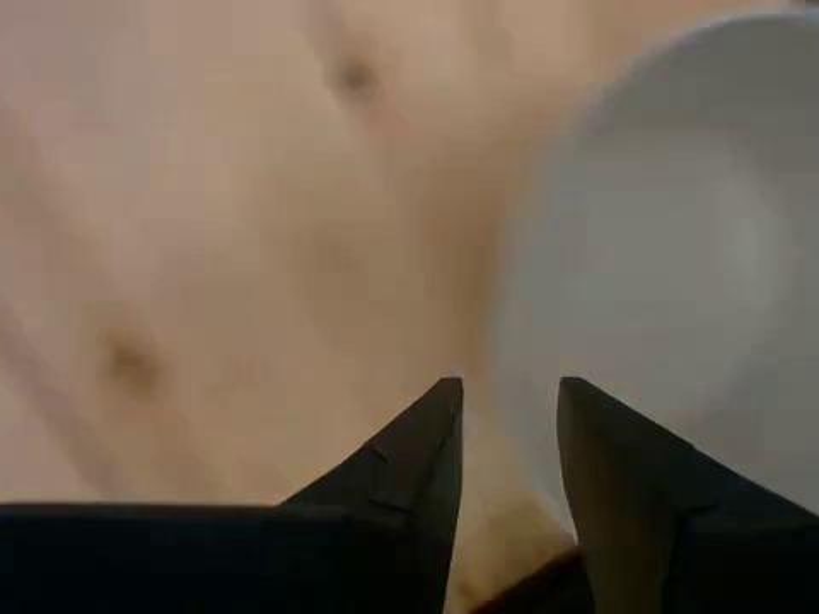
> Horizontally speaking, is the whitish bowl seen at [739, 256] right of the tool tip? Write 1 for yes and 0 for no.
1
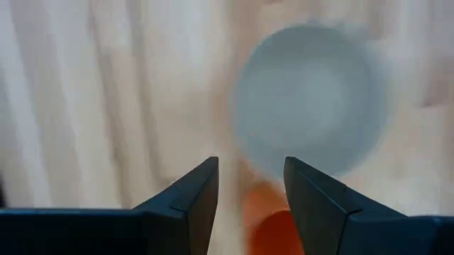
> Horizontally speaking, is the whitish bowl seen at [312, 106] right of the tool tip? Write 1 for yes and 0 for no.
1
